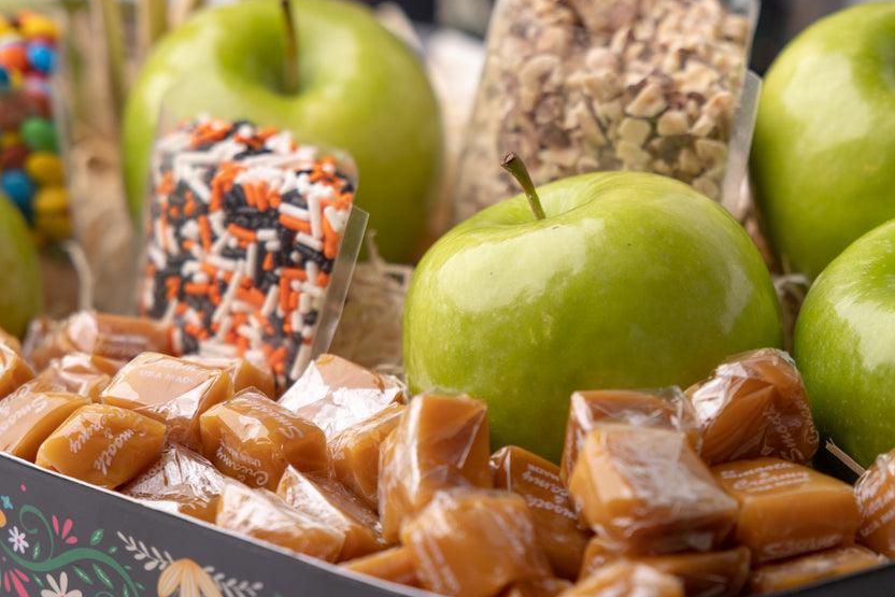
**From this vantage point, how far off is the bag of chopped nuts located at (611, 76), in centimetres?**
40.1 centimetres

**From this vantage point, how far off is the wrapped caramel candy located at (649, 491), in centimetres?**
29.9 centimetres

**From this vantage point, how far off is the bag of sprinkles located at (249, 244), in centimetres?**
39.2 centimetres

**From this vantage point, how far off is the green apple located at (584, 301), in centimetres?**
33.7 centimetres

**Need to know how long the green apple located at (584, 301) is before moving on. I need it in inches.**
2.9 inches

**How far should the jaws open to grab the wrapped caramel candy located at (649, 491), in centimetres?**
2.9 centimetres

